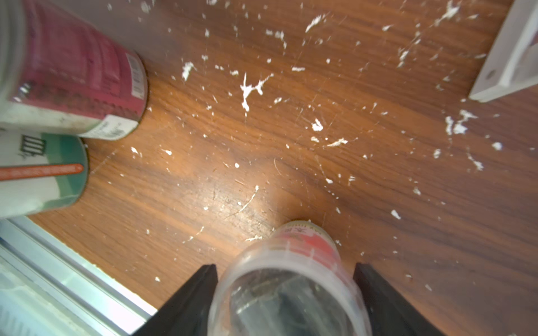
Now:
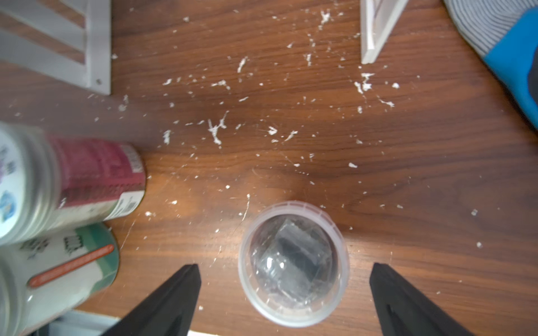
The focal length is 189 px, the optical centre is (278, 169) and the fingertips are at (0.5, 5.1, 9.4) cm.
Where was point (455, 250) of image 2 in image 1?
out of view
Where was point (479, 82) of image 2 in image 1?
out of view
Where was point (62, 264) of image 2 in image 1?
[9, 167]
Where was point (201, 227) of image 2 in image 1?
[189, 195]
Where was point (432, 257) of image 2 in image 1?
out of view
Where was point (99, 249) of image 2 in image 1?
[64, 166]
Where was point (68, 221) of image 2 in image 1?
[27, 122]
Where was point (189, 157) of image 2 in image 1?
[205, 109]
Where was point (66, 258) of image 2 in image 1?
[18, 161]
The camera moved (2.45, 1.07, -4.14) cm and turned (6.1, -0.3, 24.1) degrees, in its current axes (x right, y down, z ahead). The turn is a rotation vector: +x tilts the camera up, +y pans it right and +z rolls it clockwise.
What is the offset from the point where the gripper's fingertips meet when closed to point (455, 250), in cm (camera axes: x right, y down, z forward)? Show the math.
Match in image 1: out of view, so can't triangulate
Depth by eye ≈ 15.8 cm
Right of the camera ≈ 14.9 cm
Down from the camera ≈ 6.4 cm
Offset = (right, down, depth) − fingertips = (14.9, 6.4, 15.8) − (0.5, 5.1, 9.4) = (14.4, 1.3, 6.4) cm
Would the fingertips close on that exact spot? no
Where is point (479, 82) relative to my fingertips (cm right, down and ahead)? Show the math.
Match in image 1: out of view, so can't triangulate
Depth by eye ≈ 15.7 cm
Right of the camera ≈ 16.7 cm
Down from the camera ≈ -6.8 cm
Offset = (right, down, depth) − fingertips = (16.7, -6.8, 15.7) − (0.5, 5.1, 9.4) = (16.2, -11.9, 6.3) cm
Would the fingertips close on that exact spot? no
